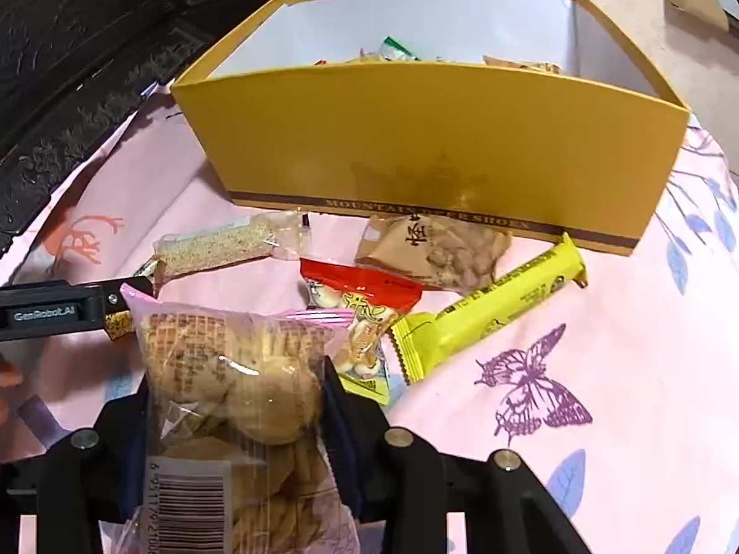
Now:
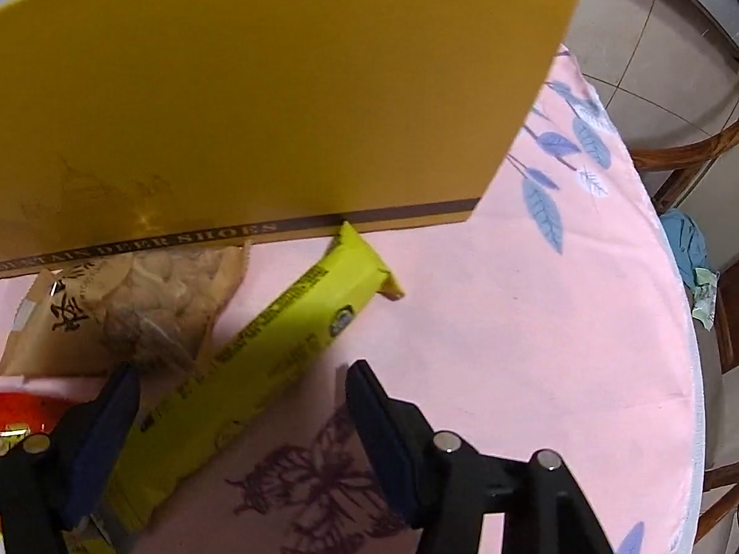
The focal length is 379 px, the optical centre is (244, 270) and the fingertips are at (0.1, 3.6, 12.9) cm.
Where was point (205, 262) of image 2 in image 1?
[487, 235]
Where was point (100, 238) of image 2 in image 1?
[429, 202]
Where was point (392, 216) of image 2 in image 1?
[590, 238]
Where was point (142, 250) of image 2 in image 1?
[451, 217]
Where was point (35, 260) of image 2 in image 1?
[374, 206]
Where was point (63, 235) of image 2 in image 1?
[408, 194]
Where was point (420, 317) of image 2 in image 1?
[595, 302]
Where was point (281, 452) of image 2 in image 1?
[509, 352]
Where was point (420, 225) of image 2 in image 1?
[604, 251]
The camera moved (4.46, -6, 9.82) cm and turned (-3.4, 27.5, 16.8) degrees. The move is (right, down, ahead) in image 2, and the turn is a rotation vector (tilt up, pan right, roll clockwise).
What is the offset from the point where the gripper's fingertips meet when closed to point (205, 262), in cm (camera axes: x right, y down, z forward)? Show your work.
In image 1: (487, 235)
Lens distortion: too large to triangulate
Estimated depth ~ 14.0 cm
Right of the camera = (x - centre x) * depth / focal length = (205 - 244) * 14.0 / 379 = -1.4 cm
Down from the camera = (y - centre y) * depth / focal length = (262 - 270) * 14.0 / 379 = -0.3 cm
From the fingertips = (right, down, depth) - fingertips = (-1.4, -0.3, 14.0) - (0.1, 3.6, 12.9) = (-1.5, -3.9, 1.1) cm
If I closed now, would that point be between the fingertips? no
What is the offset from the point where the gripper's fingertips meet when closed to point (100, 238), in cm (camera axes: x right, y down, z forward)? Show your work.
In image 1: (429, 202)
Lens distortion: too large to triangulate
Estimated depth ~ 14.0 cm
Right of the camera ~ -5.6 cm
Down from the camera ~ -1.3 cm
From the fingertips = (right, down, depth) - fingertips = (-5.6, -1.3, 14.0) - (0.1, 3.6, 12.9) = (-5.7, -4.9, 1.1) cm
If I closed now, would that point be between the fingertips? no
